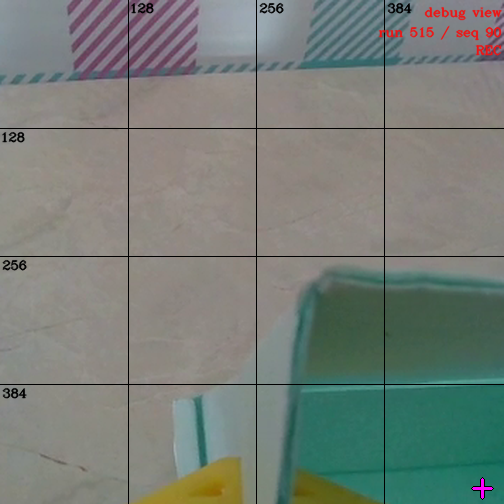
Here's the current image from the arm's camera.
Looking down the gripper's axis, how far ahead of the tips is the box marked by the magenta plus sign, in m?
Around 0.082 meters
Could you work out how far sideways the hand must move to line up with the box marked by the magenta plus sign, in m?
0.086 meters to the right
